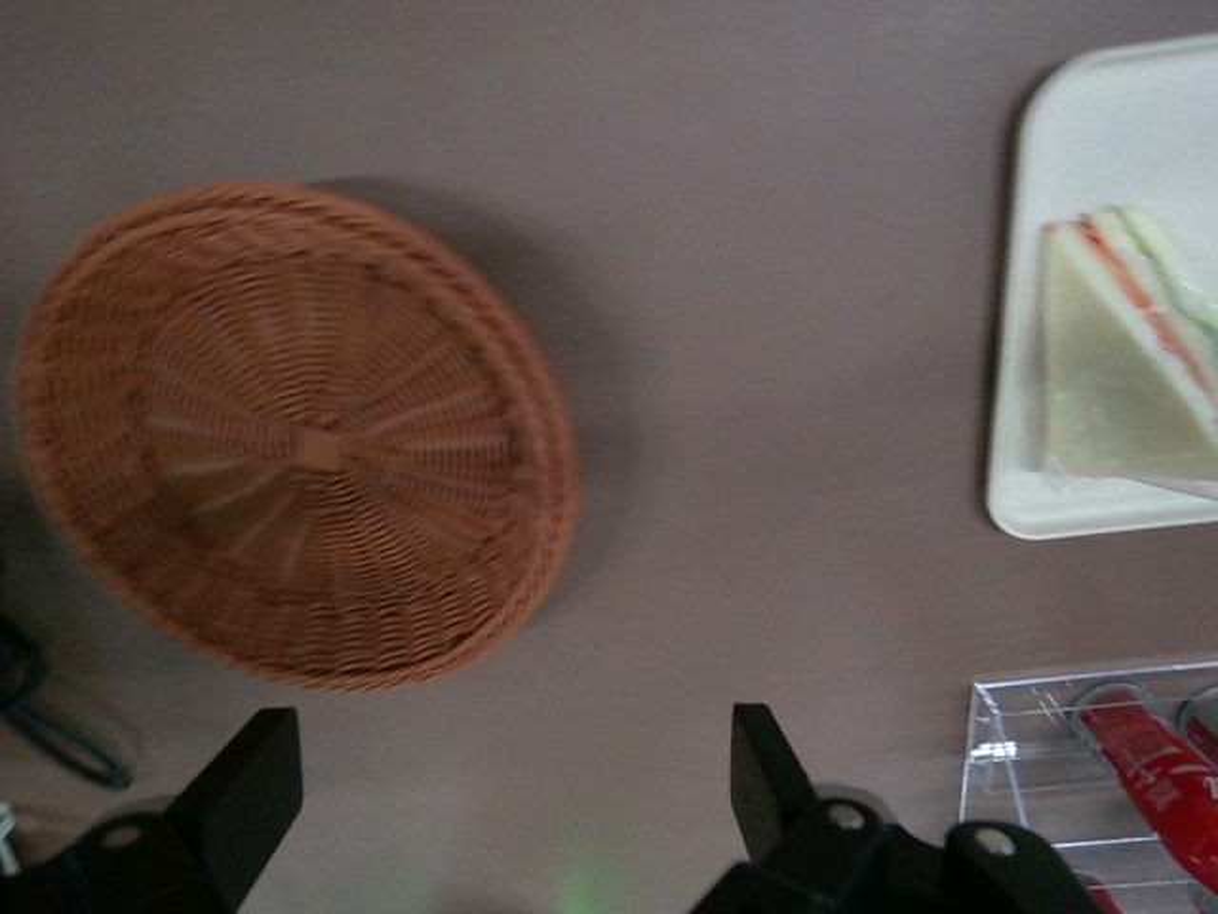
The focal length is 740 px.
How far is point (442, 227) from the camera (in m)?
0.39
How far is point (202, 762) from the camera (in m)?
0.56
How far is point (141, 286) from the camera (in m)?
0.37
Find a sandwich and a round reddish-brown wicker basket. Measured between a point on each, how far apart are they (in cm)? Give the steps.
Sandwich: at (1131, 328), depth ≈ 37.2 cm
Round reddish-brown wicker basket: at (297, 429), depth ≈ 41.9 cm
Offset across the image ≈ 44.5 cm
Depth offset = 41.9 − 37.2 = 4.7 cm
Distance = √(offset across the image² + depth offset²) = √(44.5² + 4.7²) = 44.7 cm
